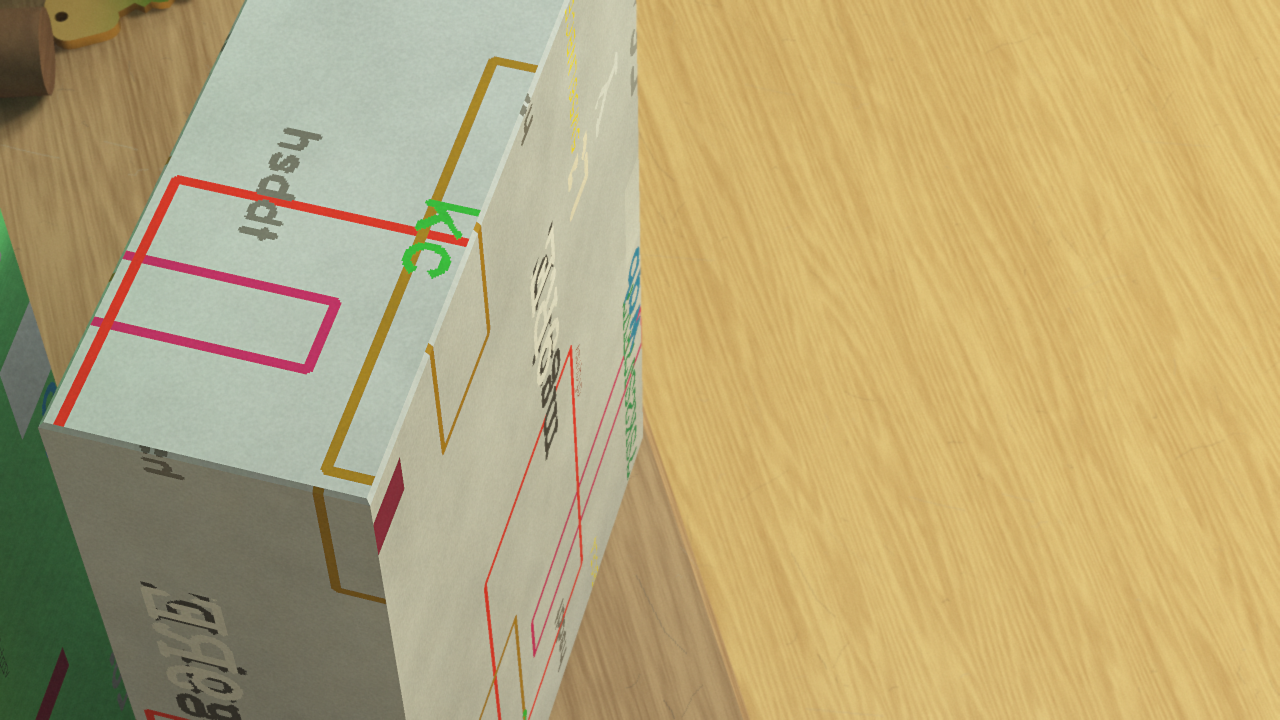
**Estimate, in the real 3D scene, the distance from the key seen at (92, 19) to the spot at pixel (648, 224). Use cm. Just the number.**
74.4

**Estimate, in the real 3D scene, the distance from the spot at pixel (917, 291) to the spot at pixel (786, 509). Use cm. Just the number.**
15.6

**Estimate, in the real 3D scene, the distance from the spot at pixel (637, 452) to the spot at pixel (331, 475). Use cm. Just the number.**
26.0

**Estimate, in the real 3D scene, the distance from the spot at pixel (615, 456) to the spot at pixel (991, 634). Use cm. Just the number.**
72.4

